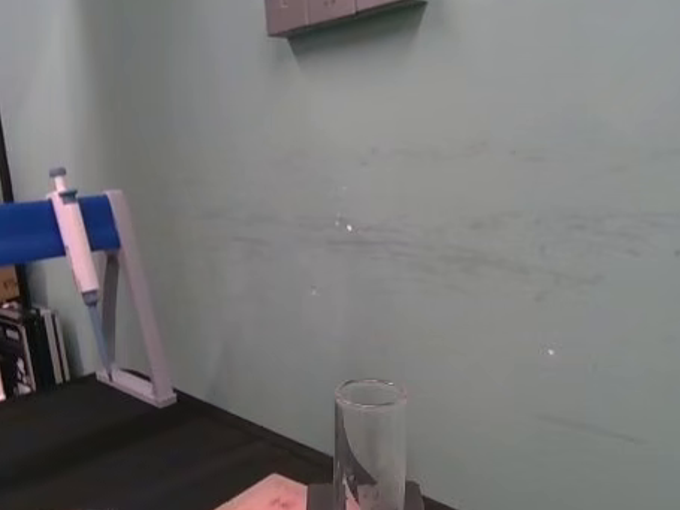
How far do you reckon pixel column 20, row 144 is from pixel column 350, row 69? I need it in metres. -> Around 1.265 metres
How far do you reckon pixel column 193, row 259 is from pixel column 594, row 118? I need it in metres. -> Around 0.818 metres
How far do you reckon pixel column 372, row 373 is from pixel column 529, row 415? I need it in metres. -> Around 0.261 metres
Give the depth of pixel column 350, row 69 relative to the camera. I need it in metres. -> Around 0.861 metres
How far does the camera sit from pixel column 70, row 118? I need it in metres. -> Around 1.460 metres
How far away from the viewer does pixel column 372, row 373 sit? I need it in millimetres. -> Around 928 millimetres
